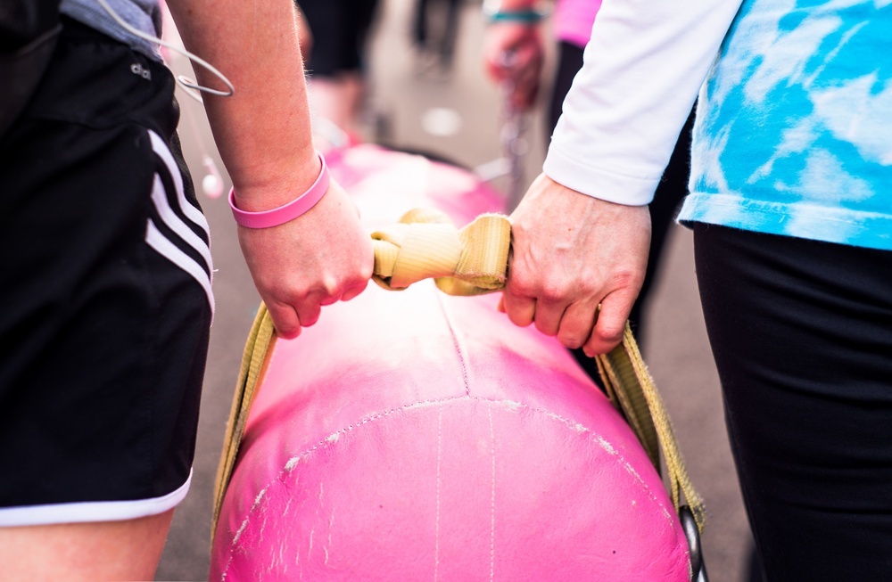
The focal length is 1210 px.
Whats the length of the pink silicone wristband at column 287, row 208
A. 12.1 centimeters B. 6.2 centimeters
B
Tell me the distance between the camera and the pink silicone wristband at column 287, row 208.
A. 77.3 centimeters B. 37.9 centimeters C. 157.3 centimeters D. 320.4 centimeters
A
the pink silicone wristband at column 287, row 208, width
1.1 centimeters
